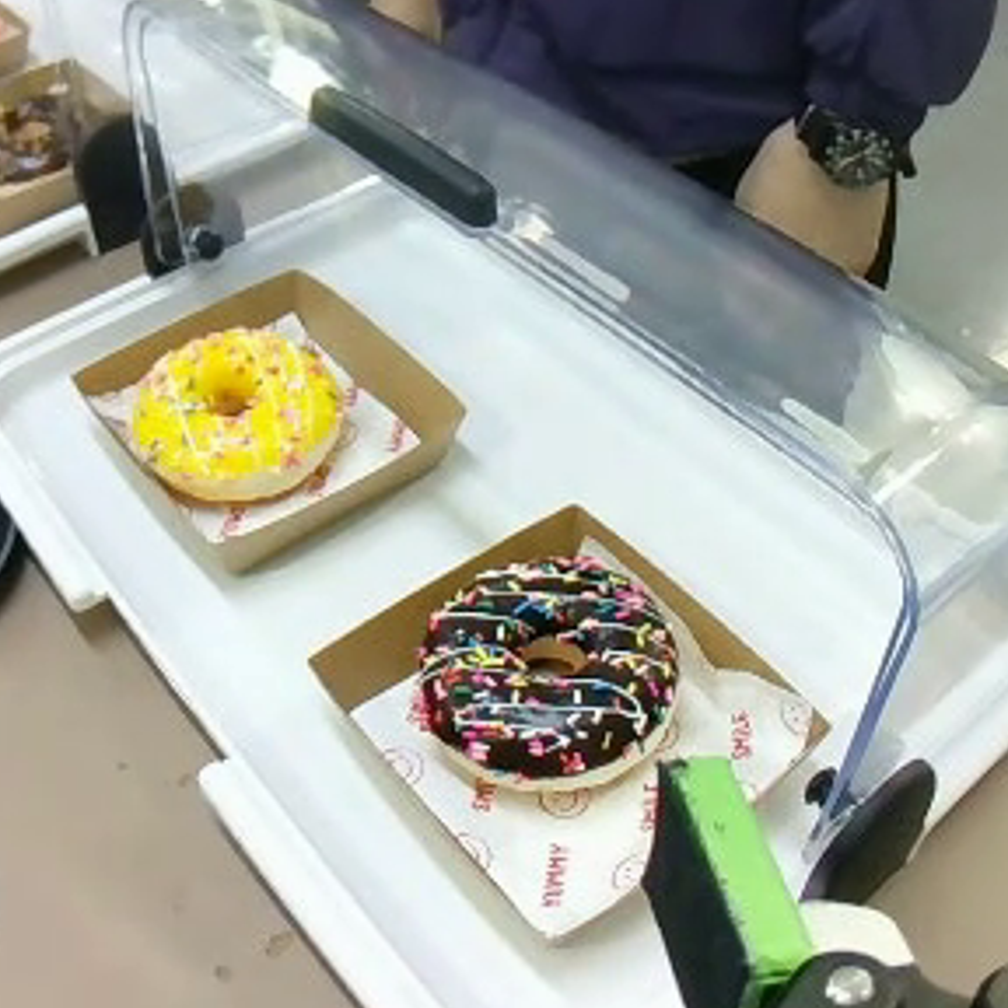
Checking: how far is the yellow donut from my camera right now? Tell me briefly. 22.0 inches or so.
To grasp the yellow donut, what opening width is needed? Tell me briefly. About 3.7 inches, judging by the image.
